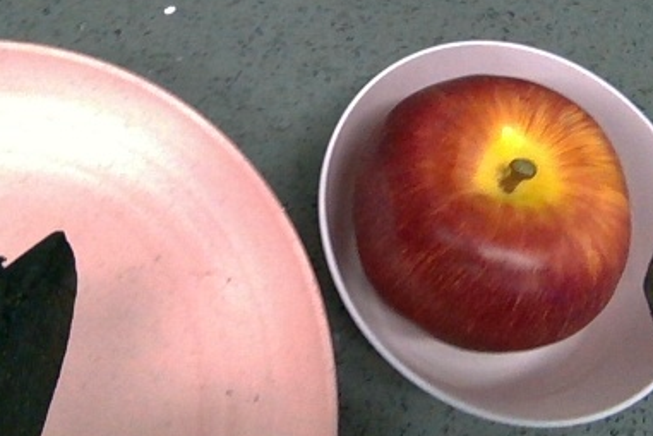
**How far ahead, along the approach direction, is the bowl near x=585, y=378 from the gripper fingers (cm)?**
5.6 cm.

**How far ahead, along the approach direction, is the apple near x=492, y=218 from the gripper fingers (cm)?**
6.0 cm.

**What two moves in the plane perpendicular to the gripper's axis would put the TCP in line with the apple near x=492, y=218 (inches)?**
Right 1.6 in, down 1.5 in.

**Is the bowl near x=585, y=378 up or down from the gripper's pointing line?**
Down.

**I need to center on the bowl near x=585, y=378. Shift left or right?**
Right.

